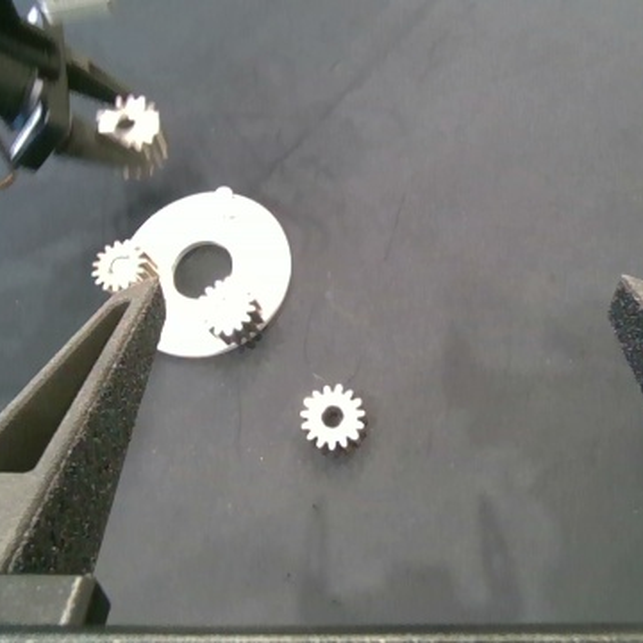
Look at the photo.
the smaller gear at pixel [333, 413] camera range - 0.39 meters
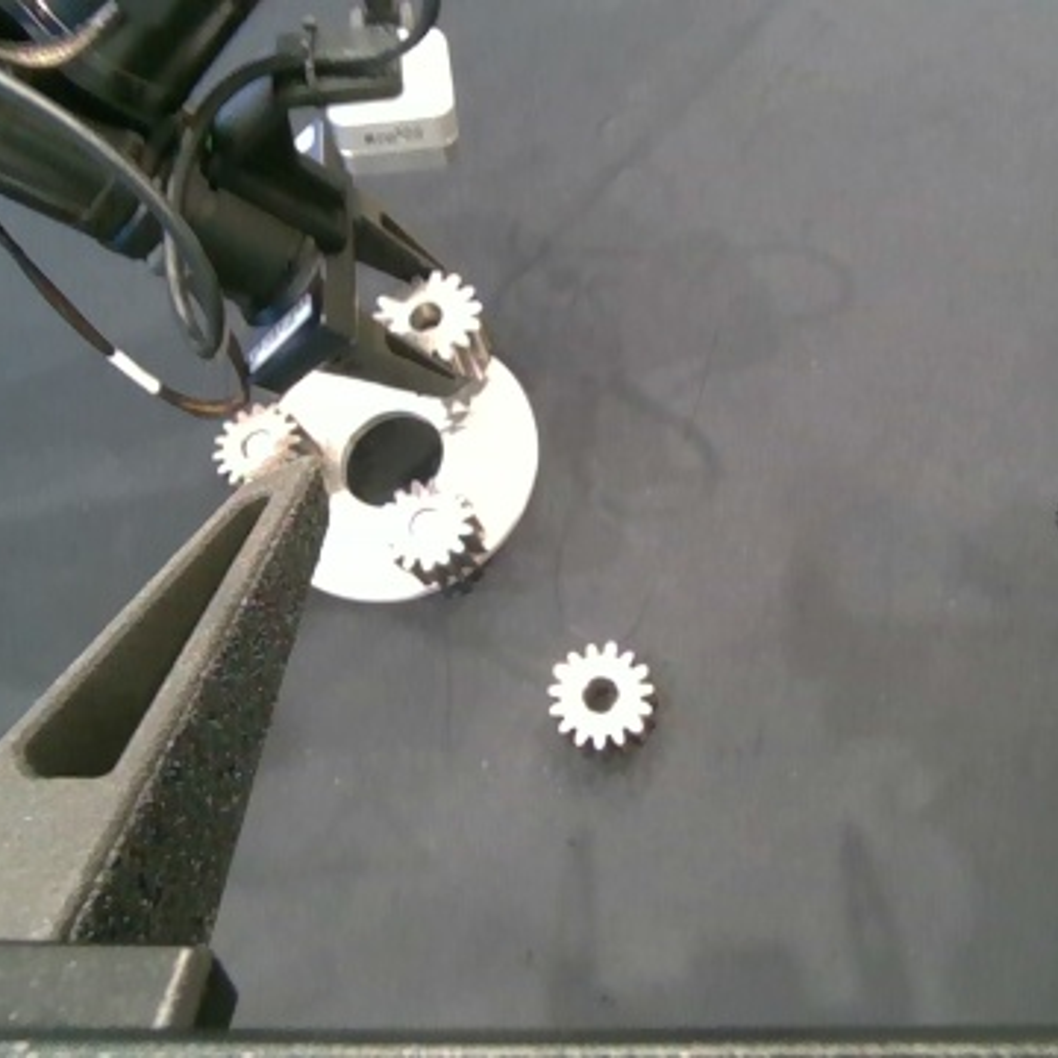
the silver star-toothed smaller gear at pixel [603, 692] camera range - 0.39 meters
